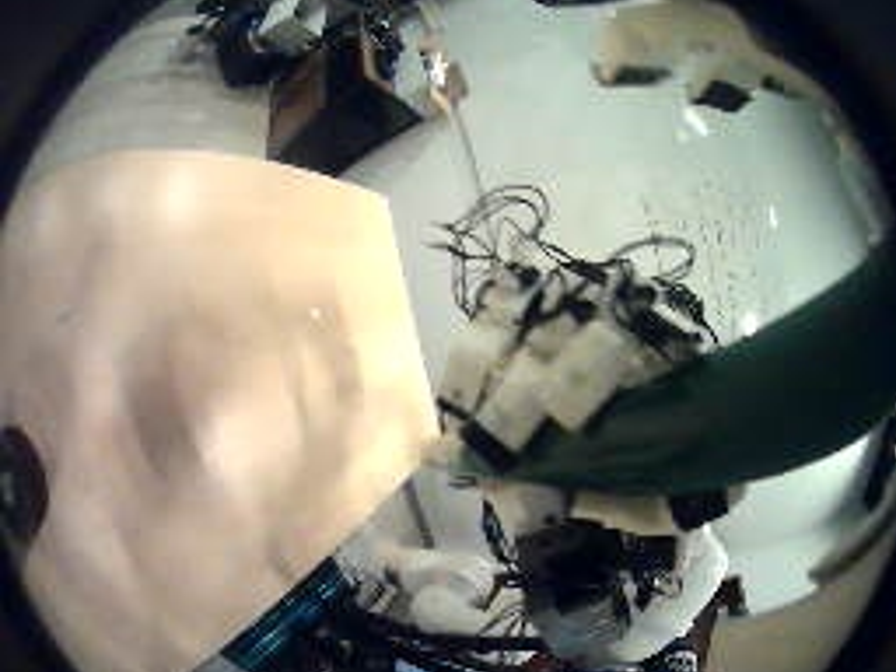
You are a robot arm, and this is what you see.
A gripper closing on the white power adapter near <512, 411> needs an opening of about 17 millimeters.
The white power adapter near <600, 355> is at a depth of 68 millimeters.
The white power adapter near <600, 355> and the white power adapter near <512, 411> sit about 31 millimeters from each other.
